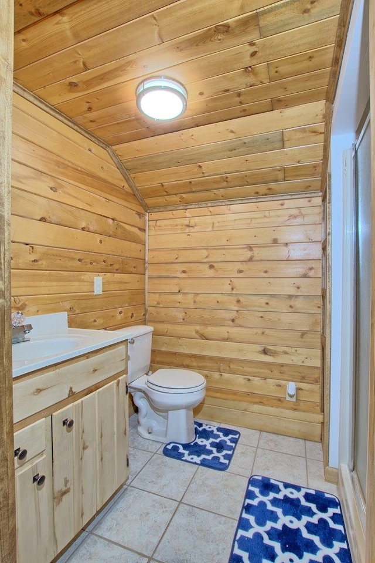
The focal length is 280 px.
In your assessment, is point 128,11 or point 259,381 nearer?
point 128,11

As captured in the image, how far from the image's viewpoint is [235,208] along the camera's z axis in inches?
95.7

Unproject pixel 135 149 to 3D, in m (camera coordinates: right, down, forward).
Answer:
(-0.39, -0.99, 2.12)

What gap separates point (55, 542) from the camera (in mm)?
1124

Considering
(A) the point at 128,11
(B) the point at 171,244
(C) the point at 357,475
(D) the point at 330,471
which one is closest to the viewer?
(A) the point at 128,11

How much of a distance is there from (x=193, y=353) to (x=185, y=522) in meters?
1.27

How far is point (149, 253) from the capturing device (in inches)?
108

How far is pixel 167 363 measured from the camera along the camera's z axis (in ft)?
8.72

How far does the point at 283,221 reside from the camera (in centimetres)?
228

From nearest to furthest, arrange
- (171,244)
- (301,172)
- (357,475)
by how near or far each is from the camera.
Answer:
(357,475), (301,172), (171,244)

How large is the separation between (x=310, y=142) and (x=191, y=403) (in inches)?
77.4

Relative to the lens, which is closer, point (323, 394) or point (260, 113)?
point (260, 113)

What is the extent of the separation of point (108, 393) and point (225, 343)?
126cm

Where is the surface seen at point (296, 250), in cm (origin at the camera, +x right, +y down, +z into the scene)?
(87, -25, 225)

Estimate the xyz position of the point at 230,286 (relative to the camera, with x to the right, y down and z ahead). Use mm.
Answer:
(372, 46, 2441)

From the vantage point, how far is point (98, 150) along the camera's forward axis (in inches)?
81.0

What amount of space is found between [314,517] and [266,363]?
1025 millimetres

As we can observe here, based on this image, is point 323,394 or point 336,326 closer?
point 336,326

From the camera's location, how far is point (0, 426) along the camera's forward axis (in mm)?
488

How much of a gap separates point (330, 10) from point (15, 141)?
1.55 metres

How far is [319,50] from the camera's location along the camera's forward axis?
1.30 metres

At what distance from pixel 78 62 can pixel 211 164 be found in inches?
41.9

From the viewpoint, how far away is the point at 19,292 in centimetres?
151
